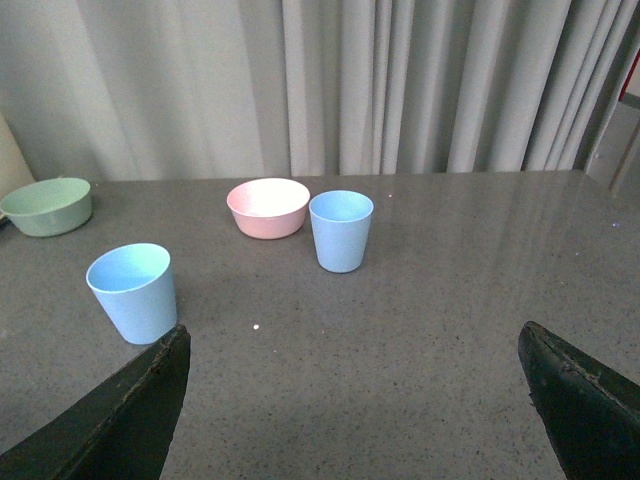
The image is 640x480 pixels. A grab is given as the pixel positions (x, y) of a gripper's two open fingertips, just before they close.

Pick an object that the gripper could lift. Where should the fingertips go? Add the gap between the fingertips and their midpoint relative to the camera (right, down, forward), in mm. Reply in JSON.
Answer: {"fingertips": [[303, 225], [377, 227]], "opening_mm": 90, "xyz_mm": [25, -23, 490]}

